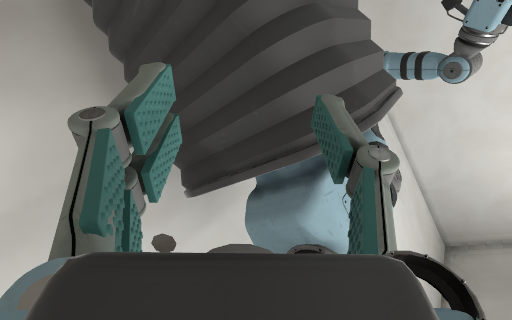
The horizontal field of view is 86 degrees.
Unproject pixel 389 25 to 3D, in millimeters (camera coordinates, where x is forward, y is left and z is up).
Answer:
(1902, -925, 932)

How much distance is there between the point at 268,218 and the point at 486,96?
2032 millimetres

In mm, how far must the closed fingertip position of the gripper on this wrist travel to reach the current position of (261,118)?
206

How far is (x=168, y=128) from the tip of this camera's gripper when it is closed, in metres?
0.037

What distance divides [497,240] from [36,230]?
8.834 feet

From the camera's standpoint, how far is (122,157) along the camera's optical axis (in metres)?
0.094

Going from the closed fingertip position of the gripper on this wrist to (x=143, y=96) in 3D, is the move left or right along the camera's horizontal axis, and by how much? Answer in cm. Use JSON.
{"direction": "left", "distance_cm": 3.6}

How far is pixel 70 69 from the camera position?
562 mm

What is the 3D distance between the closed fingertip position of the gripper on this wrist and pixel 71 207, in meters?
0.085

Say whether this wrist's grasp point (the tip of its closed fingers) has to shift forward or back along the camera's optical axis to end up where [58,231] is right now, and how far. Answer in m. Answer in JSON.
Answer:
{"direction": "back", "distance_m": 0.073}

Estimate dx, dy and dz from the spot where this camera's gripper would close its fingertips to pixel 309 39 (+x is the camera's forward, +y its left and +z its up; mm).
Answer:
(165, -63, 113)

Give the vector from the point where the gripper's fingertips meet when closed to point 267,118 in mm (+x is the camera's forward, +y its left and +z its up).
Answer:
(200, -19, 33)

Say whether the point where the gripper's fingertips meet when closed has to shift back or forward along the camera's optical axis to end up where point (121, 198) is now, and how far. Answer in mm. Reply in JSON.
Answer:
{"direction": "back", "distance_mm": 51}

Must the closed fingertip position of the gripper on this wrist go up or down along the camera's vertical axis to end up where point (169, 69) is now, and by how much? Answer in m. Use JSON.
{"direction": "up", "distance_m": 0.024}

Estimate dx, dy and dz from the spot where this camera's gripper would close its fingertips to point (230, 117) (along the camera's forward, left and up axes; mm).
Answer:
(228, 28, 38)

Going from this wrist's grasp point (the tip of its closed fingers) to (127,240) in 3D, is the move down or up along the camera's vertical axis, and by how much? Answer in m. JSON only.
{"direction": "down", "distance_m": 0.042}

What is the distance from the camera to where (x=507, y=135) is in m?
1.766

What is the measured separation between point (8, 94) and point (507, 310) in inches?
92.75

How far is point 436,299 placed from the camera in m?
1.752

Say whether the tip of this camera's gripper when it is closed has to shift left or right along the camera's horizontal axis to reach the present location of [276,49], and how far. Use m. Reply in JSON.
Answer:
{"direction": "right", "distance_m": 0.027}
